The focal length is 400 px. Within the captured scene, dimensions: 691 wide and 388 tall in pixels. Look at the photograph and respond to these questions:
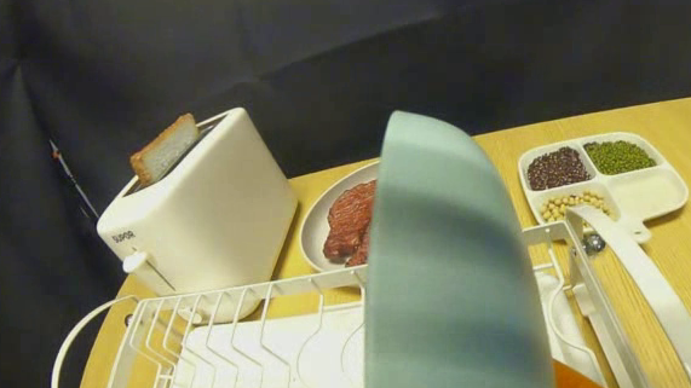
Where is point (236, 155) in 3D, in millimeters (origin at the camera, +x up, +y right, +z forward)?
(45, -118, 410)

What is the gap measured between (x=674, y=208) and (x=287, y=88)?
1.916 feet

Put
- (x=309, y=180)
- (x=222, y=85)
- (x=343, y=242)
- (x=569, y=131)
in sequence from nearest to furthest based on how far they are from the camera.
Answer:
1. (x=343, y=242)
2. (x=569, y=131)
3. (x=309, y=180)
4. (x=222, y=85)

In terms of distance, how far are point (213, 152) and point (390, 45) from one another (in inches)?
14.20

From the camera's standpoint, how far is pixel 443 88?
61.4cm

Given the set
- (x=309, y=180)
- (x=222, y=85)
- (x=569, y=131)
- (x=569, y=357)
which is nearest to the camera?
(x=569, y=357)

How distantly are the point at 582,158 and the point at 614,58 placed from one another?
34.6 cm

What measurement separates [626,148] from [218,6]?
65.2 cm

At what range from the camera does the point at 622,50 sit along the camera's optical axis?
517 millimetres

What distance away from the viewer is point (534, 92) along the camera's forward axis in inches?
23.36

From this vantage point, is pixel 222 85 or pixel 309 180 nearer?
pixel 309 180

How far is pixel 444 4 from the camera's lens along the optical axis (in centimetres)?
53.8

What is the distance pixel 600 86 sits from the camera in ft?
1.847

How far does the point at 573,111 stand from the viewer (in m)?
0.599

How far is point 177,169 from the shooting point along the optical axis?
327mm

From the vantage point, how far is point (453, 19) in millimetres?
550

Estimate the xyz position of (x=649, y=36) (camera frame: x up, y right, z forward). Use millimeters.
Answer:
(335, 494, 490)

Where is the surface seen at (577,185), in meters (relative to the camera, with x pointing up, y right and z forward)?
(0.010, 0.215, 0.325)

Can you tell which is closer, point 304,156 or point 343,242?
point 343,242

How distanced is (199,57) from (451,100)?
1.484 ft

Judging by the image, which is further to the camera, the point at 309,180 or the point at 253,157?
the point at 309,180

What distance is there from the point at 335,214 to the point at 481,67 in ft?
1.218

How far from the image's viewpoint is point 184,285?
333mm
